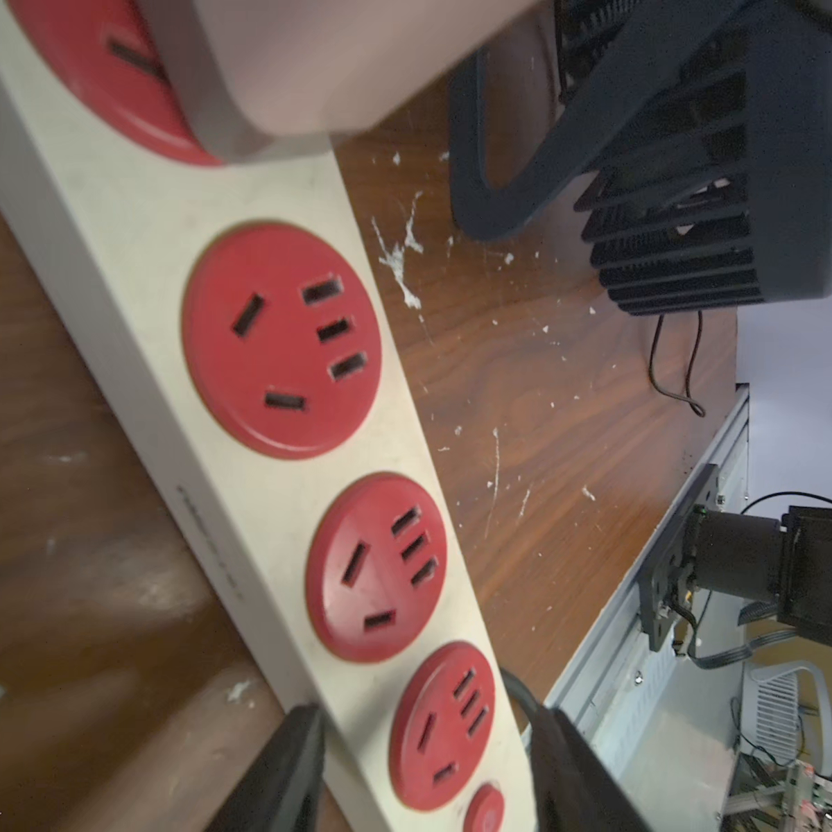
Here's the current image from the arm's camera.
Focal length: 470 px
**Question:** How far must the end effector move forward until its tips are level with the cream power strip near <161, 239>?
**Answer:** 0.5 inches

**Question:** Left or right of the claw is the cream power strip near <161, 239>?
**Answer:** left

**Question:** which way in the cam pic up or down so the jaws face the cream power strip near <161, 239>
**Answer:** up

